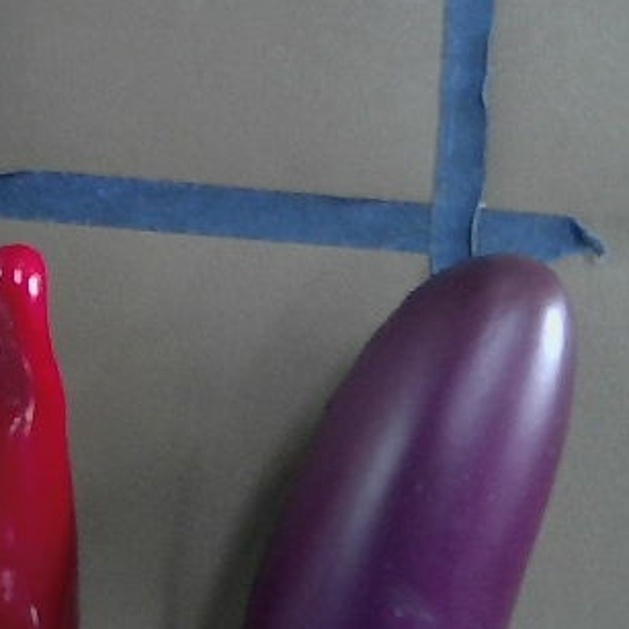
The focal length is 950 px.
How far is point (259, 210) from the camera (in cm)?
18.5
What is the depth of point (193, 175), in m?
0.185
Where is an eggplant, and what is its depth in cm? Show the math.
Position in the image: (388, 584)
Endpoints: (282, 518), (519, 584)
Apparent span = √((519 - 282)² + (584 - 518)²) = 246 px
Actual span ≈ 4.0 cm
Depth = focal length · actual span / apparent span = 950 · 4.0 / 246 = 15.4 cm
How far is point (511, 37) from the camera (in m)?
0.189
